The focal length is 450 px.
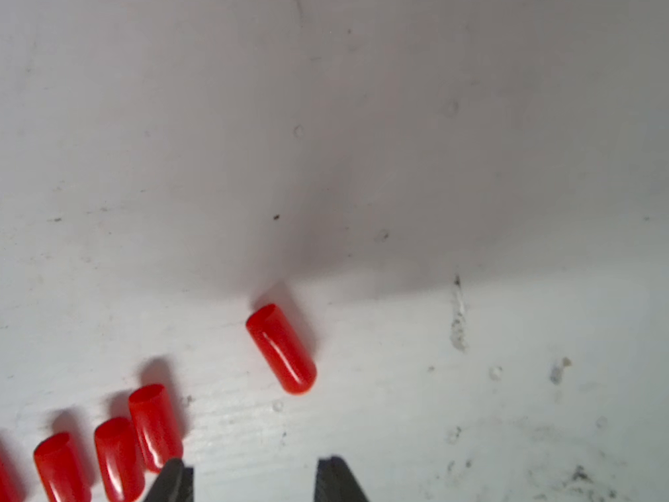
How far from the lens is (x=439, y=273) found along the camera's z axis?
134 millimetres

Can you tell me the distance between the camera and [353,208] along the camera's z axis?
0.126 m

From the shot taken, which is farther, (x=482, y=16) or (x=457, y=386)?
(x=457, y=386)

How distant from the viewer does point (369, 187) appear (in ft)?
0.411

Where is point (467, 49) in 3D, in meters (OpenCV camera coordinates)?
(0.033, -0.049, 0.121)

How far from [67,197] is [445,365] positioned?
4.65 inches

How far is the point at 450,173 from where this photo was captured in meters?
0.128

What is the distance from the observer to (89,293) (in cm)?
12.0

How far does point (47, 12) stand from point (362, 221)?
99 mm

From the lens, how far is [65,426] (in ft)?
0.422

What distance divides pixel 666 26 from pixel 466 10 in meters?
0.050

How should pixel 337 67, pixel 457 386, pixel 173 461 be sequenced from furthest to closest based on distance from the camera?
pixel 457 386, pixel 337 67, pixel 173 461

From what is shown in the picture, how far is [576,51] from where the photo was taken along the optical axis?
0.126m

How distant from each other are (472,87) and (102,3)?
98 mm

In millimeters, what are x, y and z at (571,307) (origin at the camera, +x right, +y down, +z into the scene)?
(64, 14, 142)

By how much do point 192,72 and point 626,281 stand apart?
0.131m

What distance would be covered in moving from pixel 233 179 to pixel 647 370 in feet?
0.424

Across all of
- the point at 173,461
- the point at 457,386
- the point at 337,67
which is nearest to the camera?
the point at 173,461

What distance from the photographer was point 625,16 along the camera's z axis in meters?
0.126

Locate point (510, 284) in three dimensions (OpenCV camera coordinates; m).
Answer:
(0.047, 0.008, 0.138)

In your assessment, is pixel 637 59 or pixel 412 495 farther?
pixel 412 495

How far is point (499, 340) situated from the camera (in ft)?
0.464

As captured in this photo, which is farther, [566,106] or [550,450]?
[550,450]
